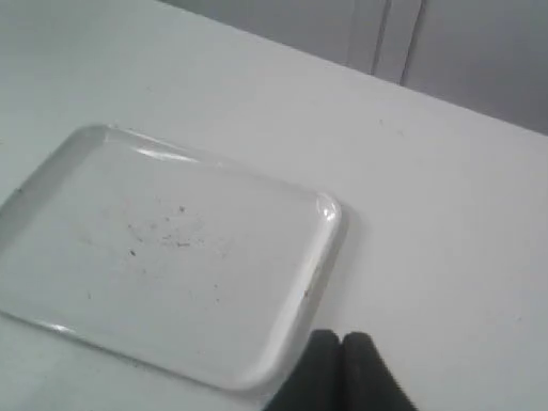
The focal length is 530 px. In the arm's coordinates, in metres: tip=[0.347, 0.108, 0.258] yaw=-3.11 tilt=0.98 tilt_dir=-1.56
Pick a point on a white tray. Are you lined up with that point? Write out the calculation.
White tray: pixel (161, 257)
Spot straight below the gripper: below the picture
Error right in the picture ≈ -0.126 m
Error up in the picture ≈ 0.182 m
Picture right, in the arm's axes = (cos(yaw), sin(yaw)) = (cos(-3.11), sin(-3.11)) = (-1.000, -0.032)
Picture up, in the arm's axes = (-sin(yaw), cos(yaw)) = (0.032, -1.000)
Move = error right * picture right + error up * picture up = -0.126 * (-1.000, -0.032) + 0.182 * (0.032, -1.000) = (0.132, -0.178) m
Target = tip + move = (0.347, 0.108) + (0.132, -0.178) = (0.479, -0.070) m
Distance to move = sqrt(0.132^2 + (-0.178)^2) = 0.222 m
Lined up (within 0.02 m)? 0.222 >= 0.02, so no
